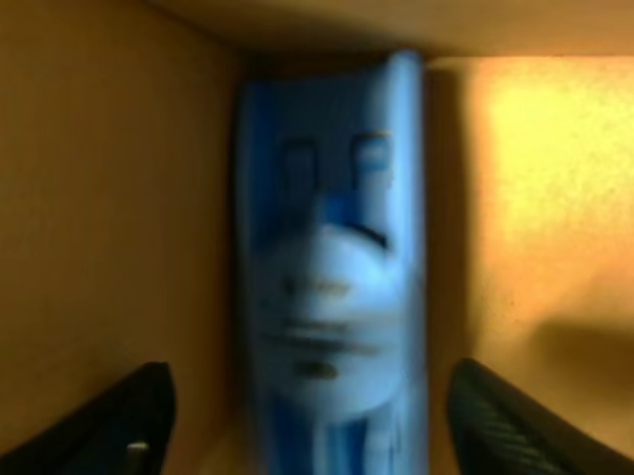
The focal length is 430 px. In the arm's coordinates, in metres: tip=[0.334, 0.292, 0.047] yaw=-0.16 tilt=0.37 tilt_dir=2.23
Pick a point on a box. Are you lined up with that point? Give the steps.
Box: pixel (579, 90)
Going straight down, the gripper lands at: (351, 308)
Error right in the picture ≈ 0.062 m
Error up in the picture ≈ 0.070 m
Picture right, in the arm's axes = (cos(yaw), sin(yaw)) = (cos(-0.16), sin(-0.16)) = (0.987, -0.159)
Picture up, in the arm's axes = (-sin(yaw), cos(yaw)) = (0.159, 0.987)
Move = error right * picture right + error up * picture up = 0.062 * (0.987, -0.159) + 0.070 * (0.159, 0.987) = (0.072, 0.059) m
Target = tip + move = (0.334, 0.292) + (0.072, 0.059) = (0.406, 0.351) m
Length of the move = sqrt(0.072^2 + 0.059^2) = 0.093 m
Lined up (within 0.02 m)? 0.093 >= 0.02, so no
